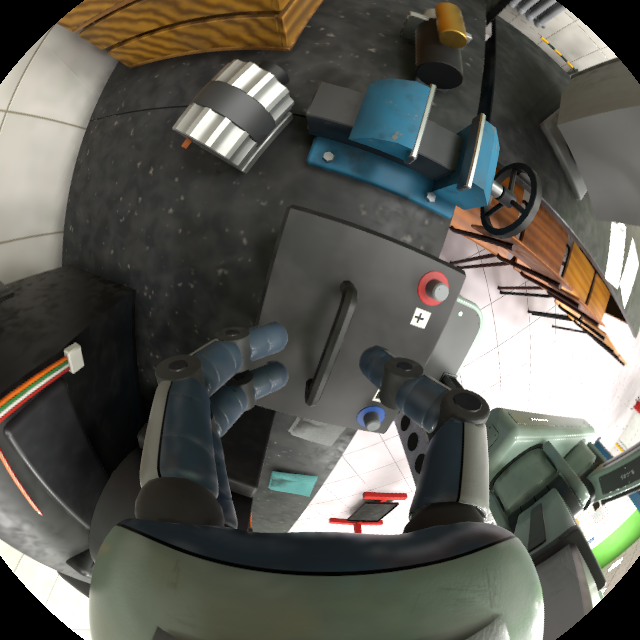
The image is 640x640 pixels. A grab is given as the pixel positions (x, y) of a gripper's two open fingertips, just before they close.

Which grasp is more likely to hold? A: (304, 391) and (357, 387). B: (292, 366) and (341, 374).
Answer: B

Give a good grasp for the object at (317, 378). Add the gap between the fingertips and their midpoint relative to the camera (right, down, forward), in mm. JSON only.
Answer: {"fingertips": [[310, 334], [347, 345]], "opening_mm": 33, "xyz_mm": [8, 17, 204]}

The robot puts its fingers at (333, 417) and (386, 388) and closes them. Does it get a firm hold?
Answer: No

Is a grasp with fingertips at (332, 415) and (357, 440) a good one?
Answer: No

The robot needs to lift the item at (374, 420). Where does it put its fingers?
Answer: [[364, 433], [378, 399]]

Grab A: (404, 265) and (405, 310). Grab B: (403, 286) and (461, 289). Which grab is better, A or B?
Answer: B

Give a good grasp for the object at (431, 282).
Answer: [[424, 308], [442, 268]]

